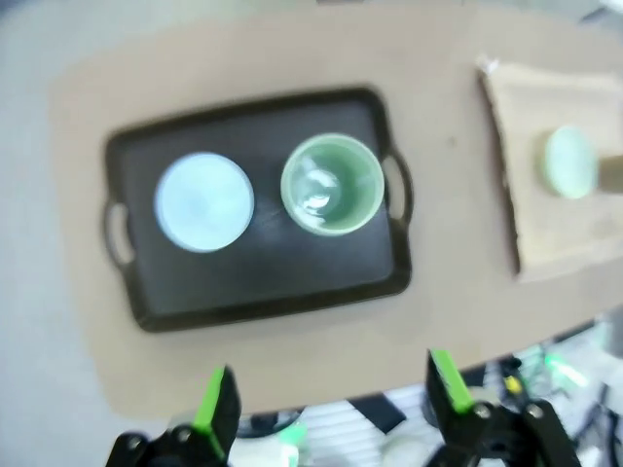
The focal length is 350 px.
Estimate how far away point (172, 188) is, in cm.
41.2
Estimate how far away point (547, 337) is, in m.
0.56
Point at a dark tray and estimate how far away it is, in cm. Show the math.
Position in the image: (279, 269)
Edges: (241, 103), (274, 315)
Size in the image = √((274 − 241)² + (315 − 103)²) = 215 px
True size ≈ 29.1 cm
Distance from the camera = focal length × true size / size in the image = 350 × 29.1 / 215 = 47.4 cm
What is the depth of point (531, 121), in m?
0.47
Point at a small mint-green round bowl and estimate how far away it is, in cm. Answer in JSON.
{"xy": [353, 182], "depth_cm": 36.9}
